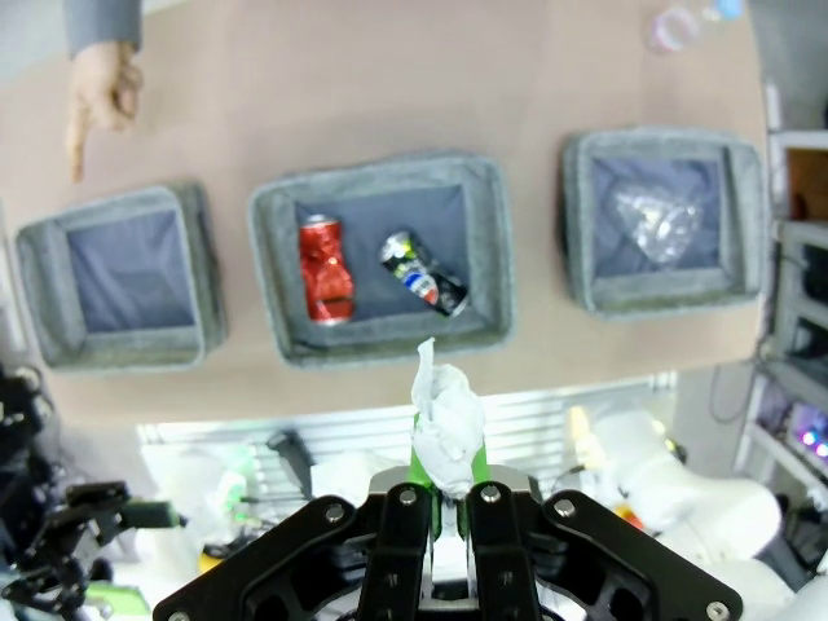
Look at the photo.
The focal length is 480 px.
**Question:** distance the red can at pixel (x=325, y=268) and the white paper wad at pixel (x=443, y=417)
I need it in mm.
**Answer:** 448 mm

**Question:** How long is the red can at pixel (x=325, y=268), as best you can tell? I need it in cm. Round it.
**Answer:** 13 cm

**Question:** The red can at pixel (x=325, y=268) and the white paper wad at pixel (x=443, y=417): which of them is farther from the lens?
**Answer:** The red can

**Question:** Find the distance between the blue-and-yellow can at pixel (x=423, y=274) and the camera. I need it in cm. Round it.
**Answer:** 55 cm

